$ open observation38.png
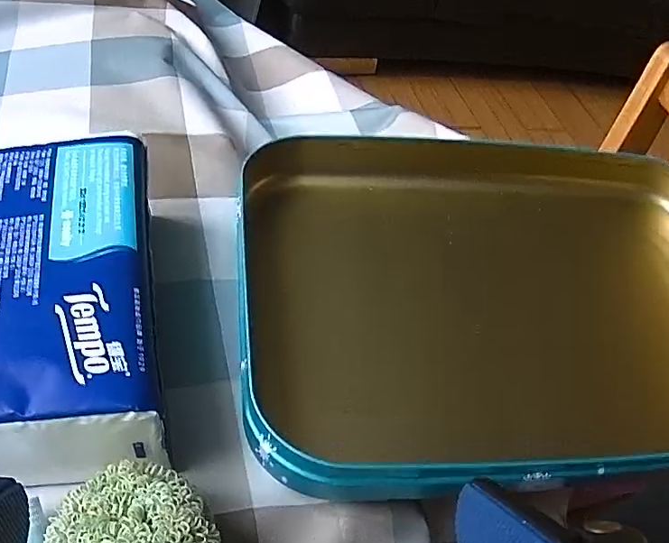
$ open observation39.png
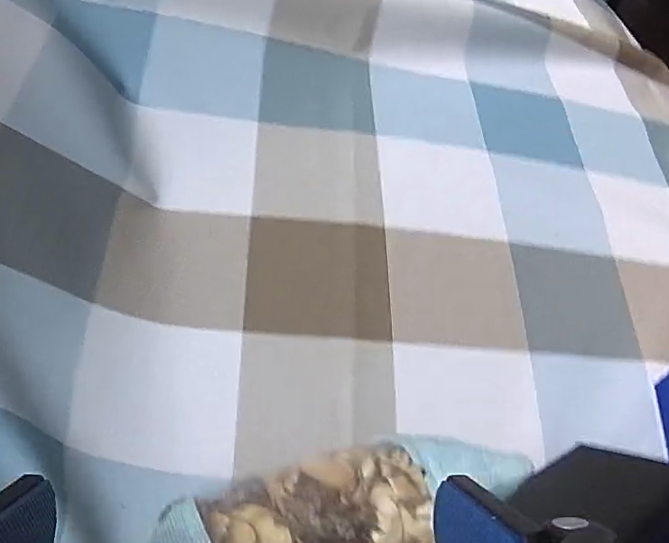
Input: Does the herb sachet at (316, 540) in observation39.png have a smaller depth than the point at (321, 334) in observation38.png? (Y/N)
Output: Y
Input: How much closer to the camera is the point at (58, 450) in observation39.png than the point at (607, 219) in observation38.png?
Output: 19.5 centimetres
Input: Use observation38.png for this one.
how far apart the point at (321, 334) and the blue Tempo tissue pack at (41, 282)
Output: 13.2 centimetres
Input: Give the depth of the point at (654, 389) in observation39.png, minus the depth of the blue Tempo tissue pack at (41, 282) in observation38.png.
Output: 4.2 centimetres
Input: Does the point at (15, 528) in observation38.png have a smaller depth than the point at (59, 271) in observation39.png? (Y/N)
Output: Y
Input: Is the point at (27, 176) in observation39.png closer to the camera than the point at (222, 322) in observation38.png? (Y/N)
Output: Y
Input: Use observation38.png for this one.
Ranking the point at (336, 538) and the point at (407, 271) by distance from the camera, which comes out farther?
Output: the point at (407, 271)
